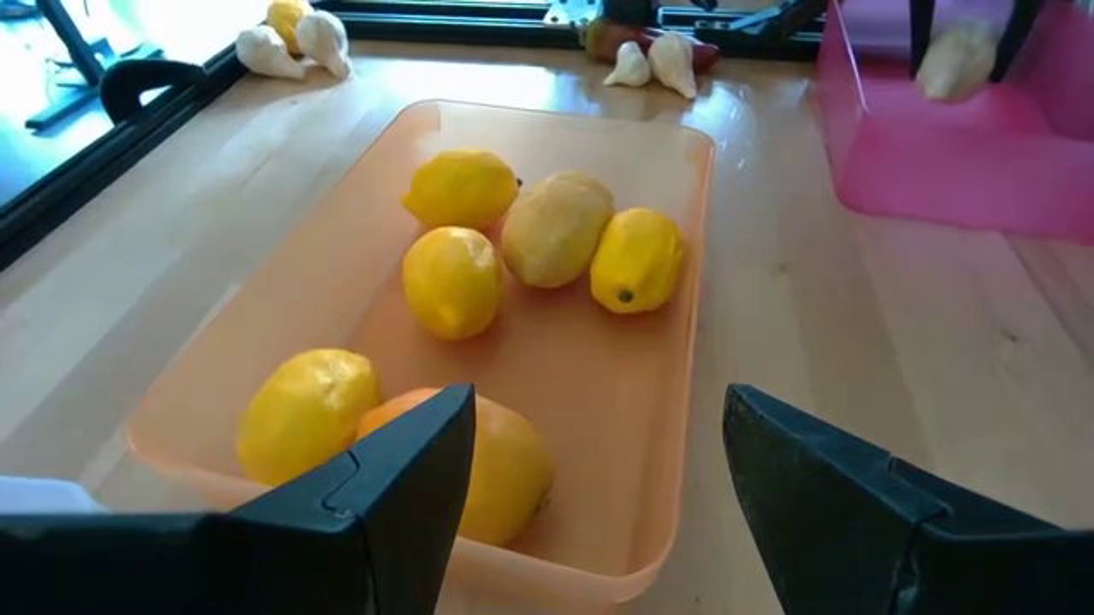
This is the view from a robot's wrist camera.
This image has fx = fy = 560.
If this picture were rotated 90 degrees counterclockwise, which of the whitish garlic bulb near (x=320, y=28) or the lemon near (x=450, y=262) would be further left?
the whitish garlic bulb
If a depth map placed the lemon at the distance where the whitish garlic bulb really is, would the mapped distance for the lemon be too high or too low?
too high
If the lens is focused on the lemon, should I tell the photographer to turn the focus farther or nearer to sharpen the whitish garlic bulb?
farther
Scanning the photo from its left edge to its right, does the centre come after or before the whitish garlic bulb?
after
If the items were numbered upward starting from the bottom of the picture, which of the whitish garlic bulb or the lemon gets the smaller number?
the lemon
